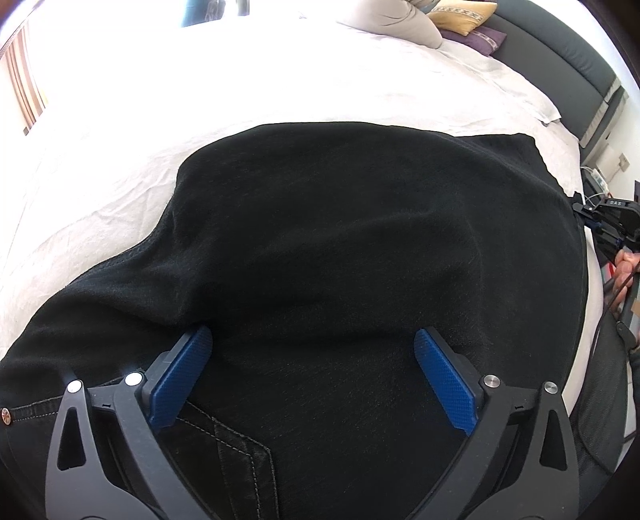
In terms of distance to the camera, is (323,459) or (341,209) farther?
(341,209)

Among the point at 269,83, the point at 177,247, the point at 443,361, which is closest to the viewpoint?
the point at 443,361

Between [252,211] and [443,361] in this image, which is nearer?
[443,361]

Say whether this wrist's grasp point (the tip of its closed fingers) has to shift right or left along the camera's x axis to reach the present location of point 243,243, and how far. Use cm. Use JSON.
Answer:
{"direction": "left", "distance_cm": 3.8}

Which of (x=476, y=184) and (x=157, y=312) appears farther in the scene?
(x=476, y=184)

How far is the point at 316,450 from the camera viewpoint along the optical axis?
0.102 meters

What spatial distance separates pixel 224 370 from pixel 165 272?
0.063 metres

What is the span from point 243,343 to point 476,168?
218 millimetres

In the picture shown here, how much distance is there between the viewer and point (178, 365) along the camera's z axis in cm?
7.8

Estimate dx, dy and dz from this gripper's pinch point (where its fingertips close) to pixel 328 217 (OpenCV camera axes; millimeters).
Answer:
(7, -58, 11)

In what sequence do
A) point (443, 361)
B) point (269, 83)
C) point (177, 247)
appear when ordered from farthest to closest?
point (269, 83) → point (177, 247) → point (443, 361)

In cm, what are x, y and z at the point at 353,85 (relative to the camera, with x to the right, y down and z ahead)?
(5.2, -24.8, 28.8)

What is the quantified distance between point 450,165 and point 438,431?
189mm

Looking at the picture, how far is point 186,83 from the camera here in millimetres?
270

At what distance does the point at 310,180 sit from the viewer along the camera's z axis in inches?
5.84

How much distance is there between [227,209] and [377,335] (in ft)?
0.356

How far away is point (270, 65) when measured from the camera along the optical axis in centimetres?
31.1

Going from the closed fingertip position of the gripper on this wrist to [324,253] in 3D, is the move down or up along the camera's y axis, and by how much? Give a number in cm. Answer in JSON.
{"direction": "up", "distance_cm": 3.8}

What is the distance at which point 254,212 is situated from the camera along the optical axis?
13.3cm

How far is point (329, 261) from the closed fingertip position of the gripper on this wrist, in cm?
3.4

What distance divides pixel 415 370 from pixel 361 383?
3.2cm

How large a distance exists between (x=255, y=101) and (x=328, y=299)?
0.790 ft

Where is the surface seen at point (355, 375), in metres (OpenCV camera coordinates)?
(0.021, 0.063, 0.122)

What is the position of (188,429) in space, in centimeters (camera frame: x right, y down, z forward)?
(-6.9, 9.1, 9.5)

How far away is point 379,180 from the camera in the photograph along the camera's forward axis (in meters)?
0.155

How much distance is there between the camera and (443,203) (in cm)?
15.1

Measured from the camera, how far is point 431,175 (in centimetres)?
16.2
